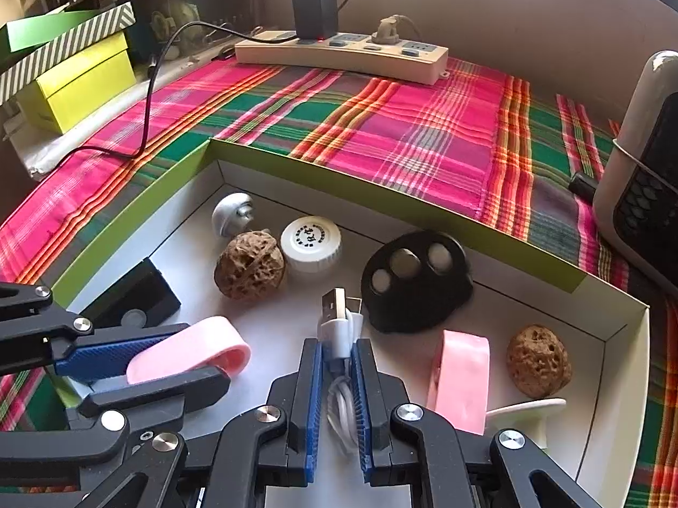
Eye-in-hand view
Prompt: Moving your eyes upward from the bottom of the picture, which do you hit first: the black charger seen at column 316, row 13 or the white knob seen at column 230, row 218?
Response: the white knob

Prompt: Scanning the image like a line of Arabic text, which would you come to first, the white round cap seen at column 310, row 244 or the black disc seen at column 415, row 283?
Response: the black disc

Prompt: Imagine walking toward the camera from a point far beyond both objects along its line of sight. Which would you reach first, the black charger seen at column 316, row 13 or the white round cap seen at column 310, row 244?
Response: the black charger

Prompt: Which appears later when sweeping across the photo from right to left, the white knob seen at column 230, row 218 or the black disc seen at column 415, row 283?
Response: the white knob

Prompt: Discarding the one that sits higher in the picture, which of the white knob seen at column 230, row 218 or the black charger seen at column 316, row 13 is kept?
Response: the white knob

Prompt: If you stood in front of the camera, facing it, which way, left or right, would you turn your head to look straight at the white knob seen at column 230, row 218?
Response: right

